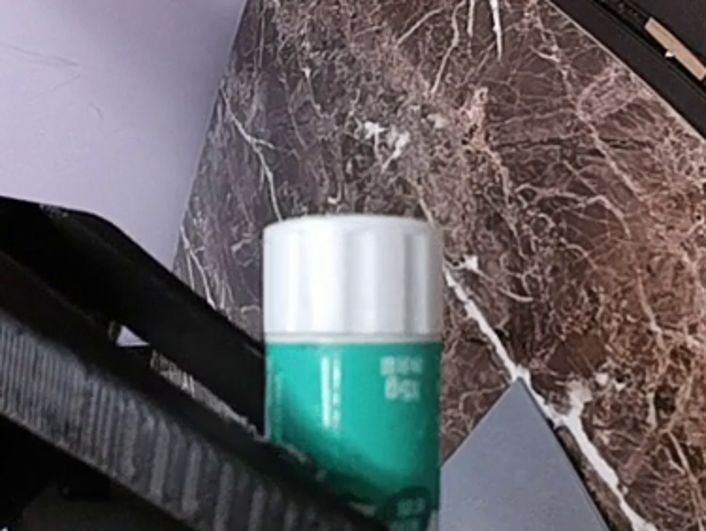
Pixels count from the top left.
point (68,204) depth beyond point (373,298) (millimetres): 616
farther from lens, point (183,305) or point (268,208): point (268,208)
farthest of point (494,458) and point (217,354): point (494,458)
